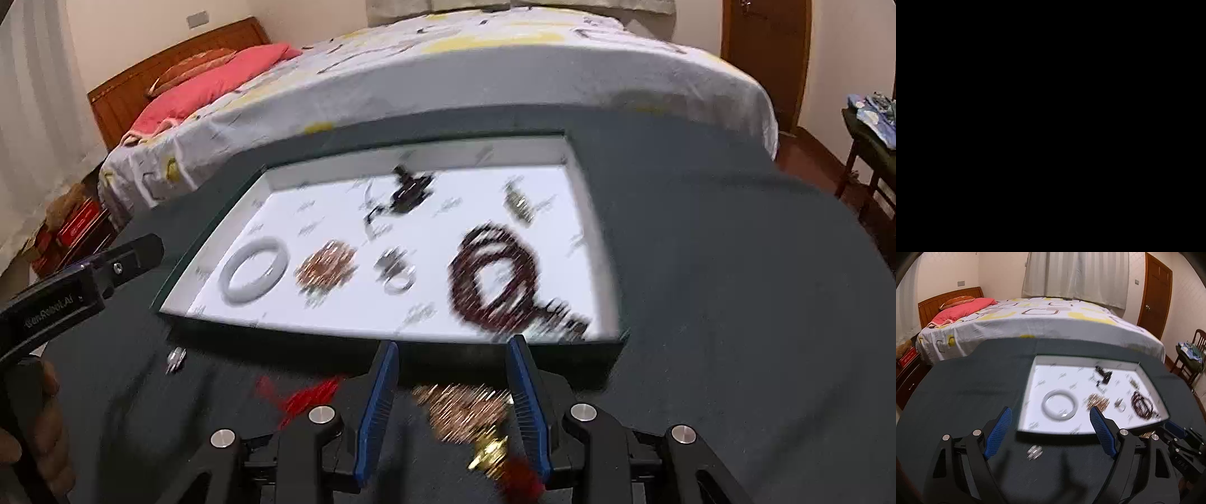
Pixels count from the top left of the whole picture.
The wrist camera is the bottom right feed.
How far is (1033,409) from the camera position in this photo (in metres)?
0.220

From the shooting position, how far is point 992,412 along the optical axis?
208 millimetres

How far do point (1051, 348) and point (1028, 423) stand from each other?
312mm

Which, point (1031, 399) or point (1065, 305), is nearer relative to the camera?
point (1031, 399)

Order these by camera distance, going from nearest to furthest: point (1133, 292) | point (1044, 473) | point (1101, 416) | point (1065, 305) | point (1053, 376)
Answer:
point (1101, 416), point (1044, 473), point (1053, 376), point (1065, 305), point (1133, 292)

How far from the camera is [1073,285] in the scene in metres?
1.375

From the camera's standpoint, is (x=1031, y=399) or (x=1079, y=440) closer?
(x=1079, y=440)

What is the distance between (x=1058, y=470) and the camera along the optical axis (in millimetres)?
138

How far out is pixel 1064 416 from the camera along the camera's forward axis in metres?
0.208

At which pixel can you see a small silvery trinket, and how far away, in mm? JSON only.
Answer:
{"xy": [1034, 451], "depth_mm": 157}

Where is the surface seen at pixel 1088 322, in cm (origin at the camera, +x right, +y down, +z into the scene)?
(17.1, -25.4, 49.3)

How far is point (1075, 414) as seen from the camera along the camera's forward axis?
0.708 feet

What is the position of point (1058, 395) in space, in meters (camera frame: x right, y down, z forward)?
(0.015, 0.038, 0.250)

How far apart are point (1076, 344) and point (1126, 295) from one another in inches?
72.88

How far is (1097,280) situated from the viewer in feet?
4.064

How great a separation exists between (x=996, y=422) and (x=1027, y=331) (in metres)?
0.520

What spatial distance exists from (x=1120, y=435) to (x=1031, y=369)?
0.779 feet

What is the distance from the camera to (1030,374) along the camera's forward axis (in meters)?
0.266
